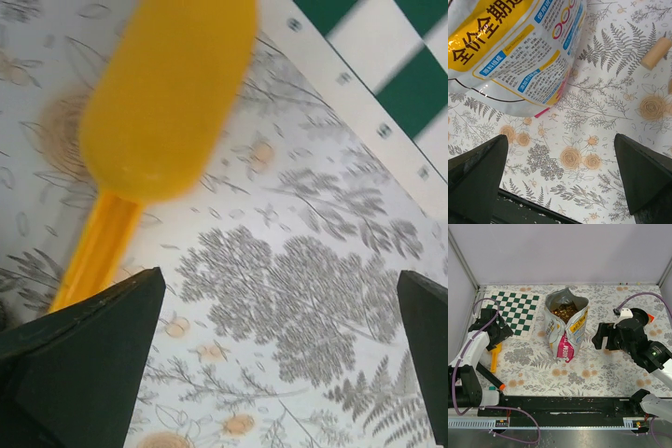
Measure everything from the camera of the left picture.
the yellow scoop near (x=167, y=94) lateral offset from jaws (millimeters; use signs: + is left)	46
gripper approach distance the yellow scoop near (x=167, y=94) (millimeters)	67
